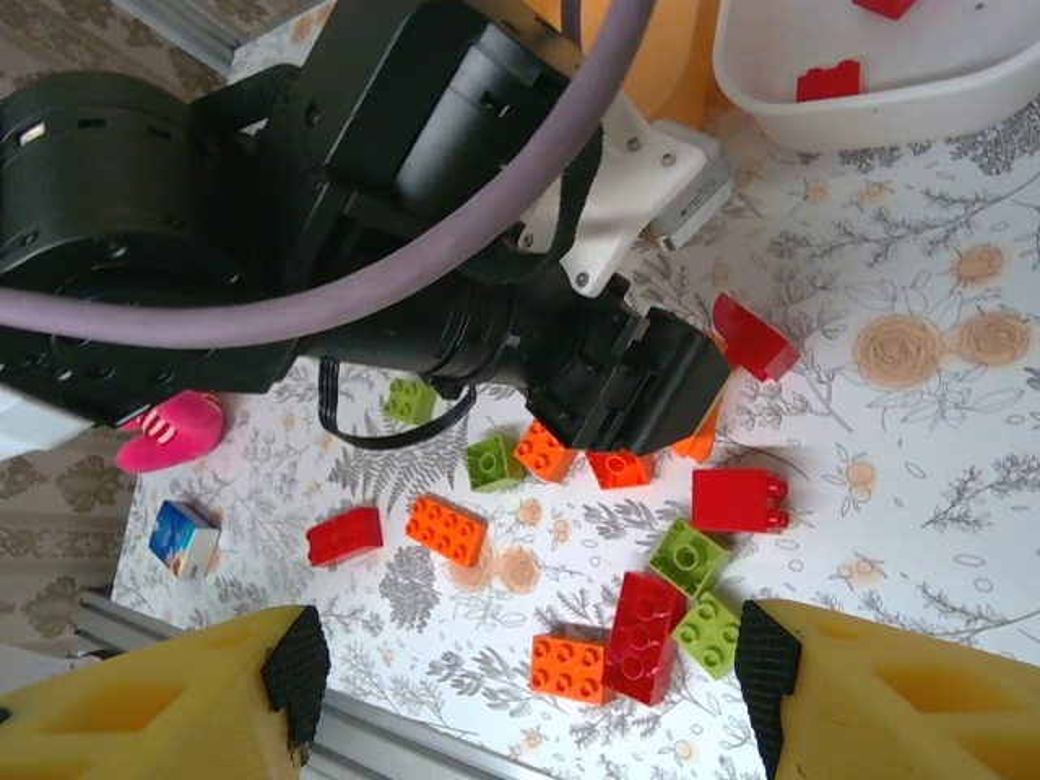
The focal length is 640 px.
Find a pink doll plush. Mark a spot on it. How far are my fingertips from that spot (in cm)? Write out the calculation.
Where the fingertips would meet: pixel (532, 631), depth ≈ 9.3 cm
Pink doll plush: pixel (173, 436), depth ≈ 61.0 cm
Ahead = object depth − fingertip depth = 61.0 − 9.3 = 51.7 cm
Right of the fingertips ≈ -34.2 cm
Down from the fingertips ≈ 1.0 cm
Straight-line distance = √(ahead² + right² + down²) = √(51.7² + (-34.2)² + 1.0²) = 62.0 cm
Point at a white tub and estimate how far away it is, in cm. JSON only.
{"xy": [961, 80], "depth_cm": 27.2}
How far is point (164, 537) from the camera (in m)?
0.616
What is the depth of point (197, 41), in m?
0.838
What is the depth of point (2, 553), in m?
0.678
